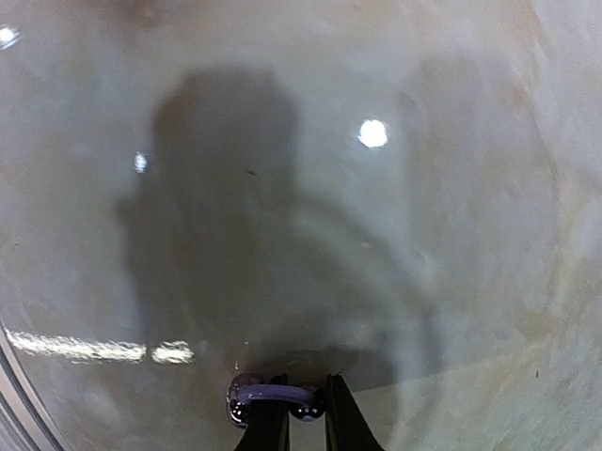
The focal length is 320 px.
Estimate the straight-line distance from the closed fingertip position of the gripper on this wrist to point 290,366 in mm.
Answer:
10

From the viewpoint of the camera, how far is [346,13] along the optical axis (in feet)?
0.226

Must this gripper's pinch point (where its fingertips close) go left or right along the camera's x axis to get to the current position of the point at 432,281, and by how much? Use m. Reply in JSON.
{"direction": "right", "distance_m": 0.036}

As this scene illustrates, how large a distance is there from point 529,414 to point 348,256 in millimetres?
125

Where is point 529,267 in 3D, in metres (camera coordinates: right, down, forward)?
(0.074, 0.014, 0.086)

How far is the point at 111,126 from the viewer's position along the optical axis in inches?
2.96

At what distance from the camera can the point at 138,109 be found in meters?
0.074

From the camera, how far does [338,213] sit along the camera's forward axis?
8.2 centimetres

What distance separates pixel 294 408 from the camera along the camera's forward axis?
8.1cm

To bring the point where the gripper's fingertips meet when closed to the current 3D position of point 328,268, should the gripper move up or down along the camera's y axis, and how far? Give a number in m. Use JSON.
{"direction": "up", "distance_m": 0.041}

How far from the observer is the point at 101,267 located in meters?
0.085

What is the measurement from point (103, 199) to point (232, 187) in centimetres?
3.9

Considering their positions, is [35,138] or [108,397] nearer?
[35,138]

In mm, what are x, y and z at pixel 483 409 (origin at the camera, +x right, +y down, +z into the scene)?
(74, 76, 102)

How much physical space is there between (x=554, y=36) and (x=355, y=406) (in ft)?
0.413

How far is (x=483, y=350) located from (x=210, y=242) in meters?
0.096

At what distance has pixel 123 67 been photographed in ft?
0.234

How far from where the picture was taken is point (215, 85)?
7.4 cm

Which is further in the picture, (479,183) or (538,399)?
(538,399)

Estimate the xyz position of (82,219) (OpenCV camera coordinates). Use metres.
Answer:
(-0.067, -0.001, 0.081)

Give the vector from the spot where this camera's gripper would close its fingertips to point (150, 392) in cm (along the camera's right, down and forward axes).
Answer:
(-5.7, 0.9, 0.4)

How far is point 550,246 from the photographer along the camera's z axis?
0.085 metres

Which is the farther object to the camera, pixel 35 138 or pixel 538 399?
pixel 538 399

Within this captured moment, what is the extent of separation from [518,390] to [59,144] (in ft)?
0.623

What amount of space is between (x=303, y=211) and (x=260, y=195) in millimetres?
12
